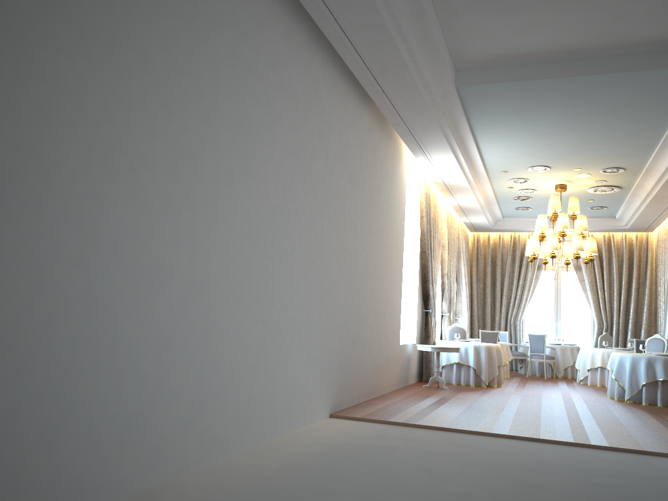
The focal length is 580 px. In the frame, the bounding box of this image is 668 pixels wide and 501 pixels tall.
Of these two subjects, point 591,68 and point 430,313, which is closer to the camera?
point 591,68

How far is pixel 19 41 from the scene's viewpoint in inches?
111

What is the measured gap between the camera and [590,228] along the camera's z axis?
52.5ft

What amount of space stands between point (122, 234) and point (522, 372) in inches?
550

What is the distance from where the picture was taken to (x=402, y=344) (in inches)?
409

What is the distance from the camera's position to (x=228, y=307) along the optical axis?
4.69m

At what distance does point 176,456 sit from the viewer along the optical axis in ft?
13.3

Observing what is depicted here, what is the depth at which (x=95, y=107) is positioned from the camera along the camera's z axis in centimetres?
328

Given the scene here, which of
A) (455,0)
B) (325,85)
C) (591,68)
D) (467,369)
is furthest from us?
(467,369)

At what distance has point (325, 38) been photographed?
6639 millimetres

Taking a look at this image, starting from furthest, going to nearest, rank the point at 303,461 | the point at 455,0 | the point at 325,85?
the point at 325,85 → the point at 455,0 → the point at 303,461

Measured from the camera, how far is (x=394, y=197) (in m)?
9.77

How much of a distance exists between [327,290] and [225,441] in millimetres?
2531

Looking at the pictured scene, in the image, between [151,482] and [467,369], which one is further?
[467,369]

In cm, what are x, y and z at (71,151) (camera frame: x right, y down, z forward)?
(-142, -53, 312)

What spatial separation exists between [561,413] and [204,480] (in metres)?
5.85

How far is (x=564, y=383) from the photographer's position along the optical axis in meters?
13.3

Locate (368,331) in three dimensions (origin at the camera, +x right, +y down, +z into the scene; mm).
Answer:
(507, 1171, 8412)

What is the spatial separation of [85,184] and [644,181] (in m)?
11.4

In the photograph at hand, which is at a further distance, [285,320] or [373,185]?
[373,185]

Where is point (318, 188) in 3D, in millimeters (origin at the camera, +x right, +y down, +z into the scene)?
(-172, -693, 6504)

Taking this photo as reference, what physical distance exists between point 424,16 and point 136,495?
5.07 meters

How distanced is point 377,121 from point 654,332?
11637 millimetres
